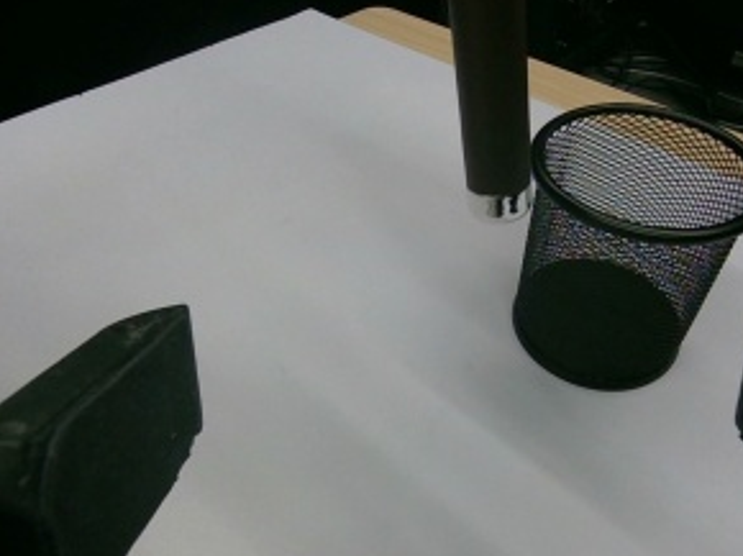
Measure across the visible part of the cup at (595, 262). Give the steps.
Real size ~ 12.5 cm
Edges: (535, 359), (687, 115)
Apparent size = sqrt((687 - 535)**2 + (359 - 115)**2) = 287 px
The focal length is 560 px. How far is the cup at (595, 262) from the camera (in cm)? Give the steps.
Depth = focal length * real size / apparent size = 560 * 12.5 / 287 = 24.4 cm
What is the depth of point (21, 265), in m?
0.316
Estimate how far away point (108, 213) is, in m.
0.347
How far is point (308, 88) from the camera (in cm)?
45.6
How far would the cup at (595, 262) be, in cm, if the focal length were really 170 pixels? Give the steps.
Depth = focal length * real size / apparent size = 170 * 12.5 / 287 = 7.4 cm
